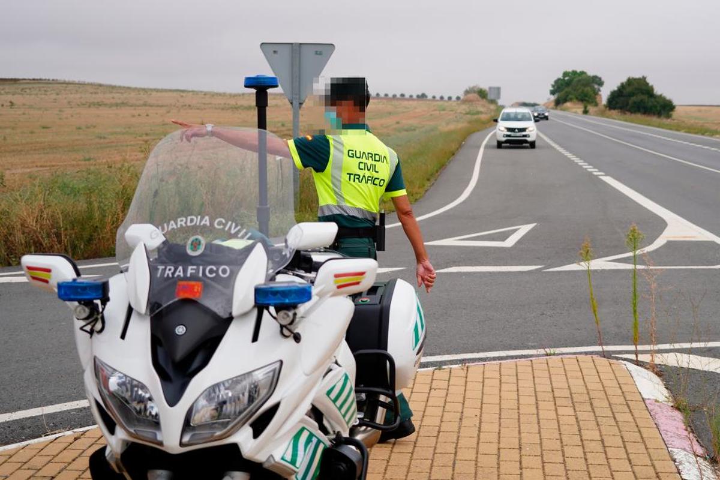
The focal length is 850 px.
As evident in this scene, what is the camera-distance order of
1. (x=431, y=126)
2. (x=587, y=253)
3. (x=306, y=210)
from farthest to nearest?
(x=431, y=126) > (x=306, y=210) > (x=587, y=253)

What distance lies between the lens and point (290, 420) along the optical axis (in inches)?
117

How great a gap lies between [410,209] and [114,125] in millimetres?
57927

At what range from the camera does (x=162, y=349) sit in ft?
9.51

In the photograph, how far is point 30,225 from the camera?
1155cm

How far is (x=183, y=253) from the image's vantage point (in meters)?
3.13

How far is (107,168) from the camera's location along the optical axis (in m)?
15.4

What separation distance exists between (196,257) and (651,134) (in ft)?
177

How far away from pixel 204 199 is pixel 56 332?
4.82 m

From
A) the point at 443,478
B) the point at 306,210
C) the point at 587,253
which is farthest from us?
the point at 306,210

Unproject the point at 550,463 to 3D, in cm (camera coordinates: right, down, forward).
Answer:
(104, 122, 465)

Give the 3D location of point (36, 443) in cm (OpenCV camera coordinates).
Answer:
(-191, 120, 503)

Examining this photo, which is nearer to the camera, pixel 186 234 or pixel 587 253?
pixel 186 234

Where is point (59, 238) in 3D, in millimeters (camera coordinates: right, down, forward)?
(-4149, -21, 11742)

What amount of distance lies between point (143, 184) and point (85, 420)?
8.14 feet

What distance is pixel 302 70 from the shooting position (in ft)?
33.3

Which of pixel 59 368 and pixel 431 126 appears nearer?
pixel 59 368

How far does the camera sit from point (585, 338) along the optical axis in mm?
7453

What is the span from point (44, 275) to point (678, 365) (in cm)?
481

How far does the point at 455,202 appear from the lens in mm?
18062

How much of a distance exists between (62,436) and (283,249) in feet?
8.62

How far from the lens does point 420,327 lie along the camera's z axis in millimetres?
4539

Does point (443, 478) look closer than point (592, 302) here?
Yes
